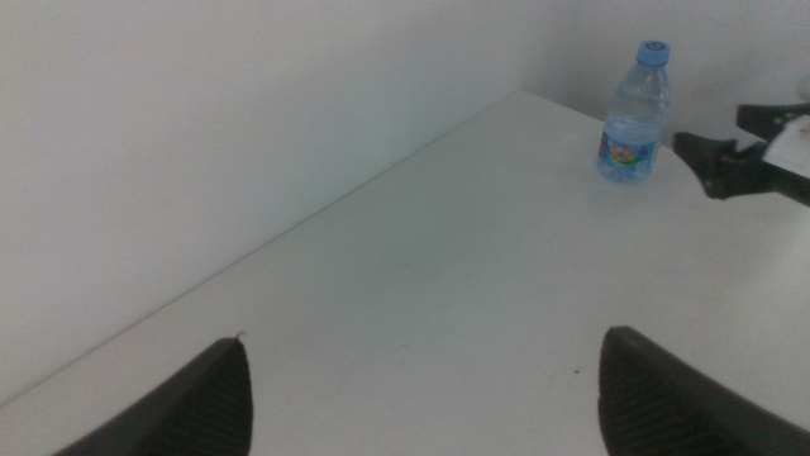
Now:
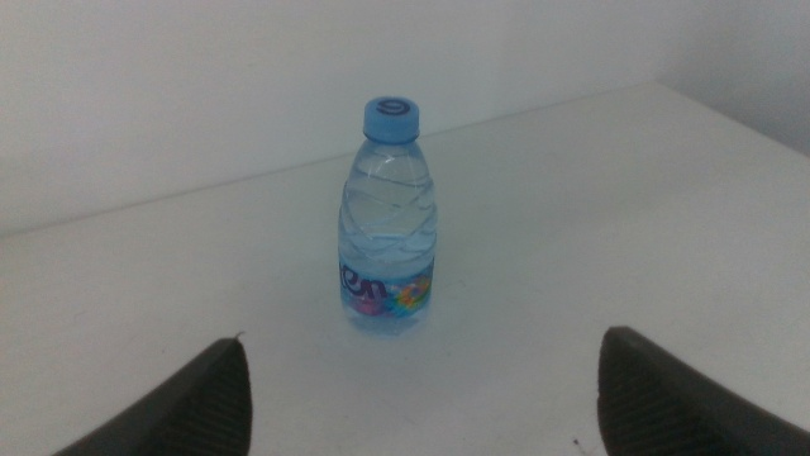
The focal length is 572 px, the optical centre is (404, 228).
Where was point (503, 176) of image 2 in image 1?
[420, 236]
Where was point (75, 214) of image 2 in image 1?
[58, 387]
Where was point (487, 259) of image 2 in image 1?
[426, 325]
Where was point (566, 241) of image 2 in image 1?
[484, 289]
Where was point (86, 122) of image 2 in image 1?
[50, 313]
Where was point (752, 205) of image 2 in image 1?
[621, 213]
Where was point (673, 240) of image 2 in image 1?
[567, 264]
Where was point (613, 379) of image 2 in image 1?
on the gripper
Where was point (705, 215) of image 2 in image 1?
[587, 233]
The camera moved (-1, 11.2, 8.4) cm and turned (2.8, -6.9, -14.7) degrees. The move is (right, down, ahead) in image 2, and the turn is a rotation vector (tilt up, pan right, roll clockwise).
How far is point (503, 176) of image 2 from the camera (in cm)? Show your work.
Same point in image 1: (420, 236)
Lens distortion: small
With the camera's turn undone = (420, 236) rotated by (-2.8, 6.9, 14.7) degrees = (483, 277)
Parallax in y = 277 − 176 = 101 px
Pixels from centre = 277 − 228 = 49 px
Depth = (focal length × move down − pixels from centre × move ahead) / parallax = (572 × 11.2 − 49 × 8.4) / 101 = (6406.4 − 411.6) / 101 = 5994.8 / 101 = 59.4 cm
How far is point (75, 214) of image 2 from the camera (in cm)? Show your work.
Same point in image 1: (58, 387)
Lens distortion: small
With the camera's turn undone = (58, 387) rotated by (-2.8, 6.9, 14.7) degrees = (112, 326)
Parallax in y = 326 − 214 = 112 px
Pixels from centre = 326 − 228 = 98 px
Depth = (focal length × move down − pixels from centre × move ahead) / parallax = (572 × 11.2 − 98 × 8.4) / 112 = (6406.4 − 823.2) / 112 = 5583.2 / 112 = 49.9 cm
